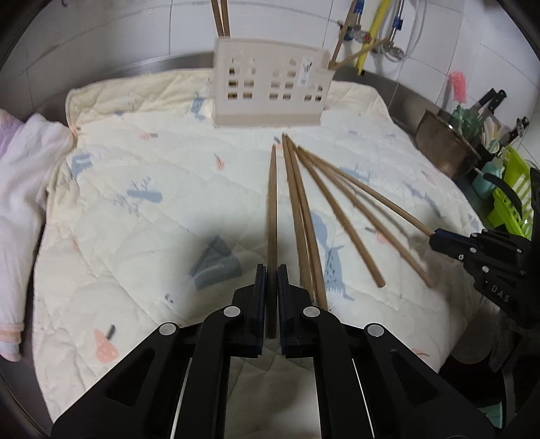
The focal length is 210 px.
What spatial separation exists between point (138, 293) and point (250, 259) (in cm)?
9.6

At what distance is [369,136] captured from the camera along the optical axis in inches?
14.16

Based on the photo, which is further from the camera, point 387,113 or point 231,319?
point 387,113

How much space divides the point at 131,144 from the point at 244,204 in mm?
209

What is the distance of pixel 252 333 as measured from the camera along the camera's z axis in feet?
0.21

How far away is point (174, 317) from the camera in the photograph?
0.12 metres

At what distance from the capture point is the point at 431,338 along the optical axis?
0.414 feet

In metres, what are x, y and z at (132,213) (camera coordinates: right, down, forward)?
(-0.137, -0.004, 0.172)

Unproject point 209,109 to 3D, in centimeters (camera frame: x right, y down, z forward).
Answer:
(-11.2, -19.5, 32.4)

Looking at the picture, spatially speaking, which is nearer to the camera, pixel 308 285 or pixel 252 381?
pixel 252 381

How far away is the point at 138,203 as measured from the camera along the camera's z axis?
18.2 centimetres

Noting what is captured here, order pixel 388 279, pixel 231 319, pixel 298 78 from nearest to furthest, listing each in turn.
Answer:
pixel 231 319, pixel 388 279, pixel 298 78

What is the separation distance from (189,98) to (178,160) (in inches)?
6.56

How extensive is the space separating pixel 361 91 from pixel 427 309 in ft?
1.74

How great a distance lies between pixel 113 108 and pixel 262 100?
26.4cm

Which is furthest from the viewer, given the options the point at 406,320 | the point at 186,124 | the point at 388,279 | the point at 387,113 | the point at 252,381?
the point at 387,113

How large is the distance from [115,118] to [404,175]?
509 mm

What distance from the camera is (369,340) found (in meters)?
0.05

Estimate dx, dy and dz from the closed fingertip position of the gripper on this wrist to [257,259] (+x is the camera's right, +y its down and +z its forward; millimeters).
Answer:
(-12, -1, 34)

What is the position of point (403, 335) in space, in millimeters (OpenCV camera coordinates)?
(112, 100, 130)

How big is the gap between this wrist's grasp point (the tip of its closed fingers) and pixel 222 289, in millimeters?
43

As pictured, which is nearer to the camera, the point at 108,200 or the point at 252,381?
the point at 252,381

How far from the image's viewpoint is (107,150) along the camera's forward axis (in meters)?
0.23

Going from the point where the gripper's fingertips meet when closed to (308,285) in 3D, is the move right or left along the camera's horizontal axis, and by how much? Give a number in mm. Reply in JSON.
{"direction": "right", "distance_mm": 28}

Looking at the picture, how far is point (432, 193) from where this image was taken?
10.70 inches

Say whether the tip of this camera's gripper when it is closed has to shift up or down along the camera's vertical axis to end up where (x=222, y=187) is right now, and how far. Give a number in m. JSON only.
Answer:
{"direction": "up", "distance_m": 0.067}

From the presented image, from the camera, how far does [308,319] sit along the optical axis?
6.8 centimetres
